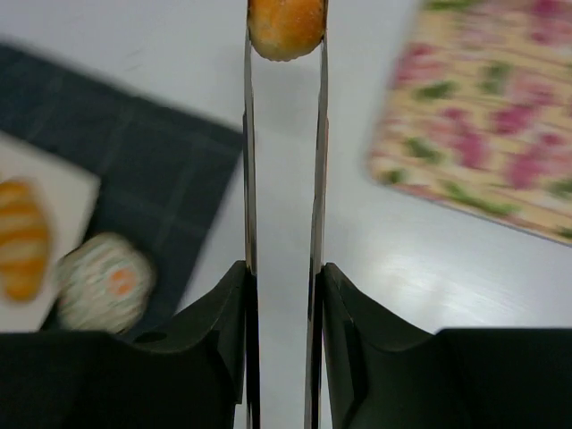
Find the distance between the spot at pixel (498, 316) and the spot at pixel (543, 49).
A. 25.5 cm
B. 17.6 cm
A.
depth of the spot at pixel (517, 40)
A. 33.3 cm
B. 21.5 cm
A.
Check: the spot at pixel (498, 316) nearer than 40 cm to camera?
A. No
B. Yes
B.
